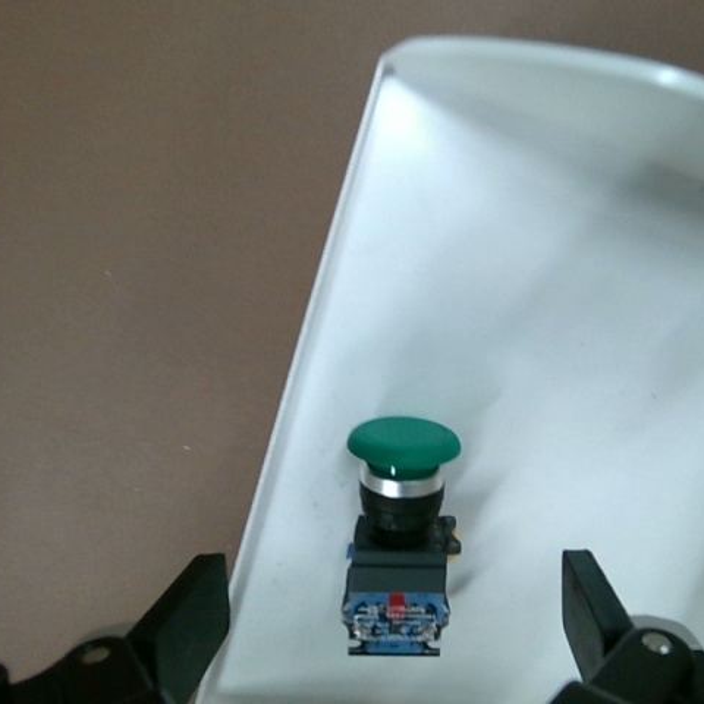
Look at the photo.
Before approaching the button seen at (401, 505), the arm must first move 0.0 inches to the right and 0.3 inches up.
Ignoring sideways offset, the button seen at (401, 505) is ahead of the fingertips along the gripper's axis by 0.9 inches.
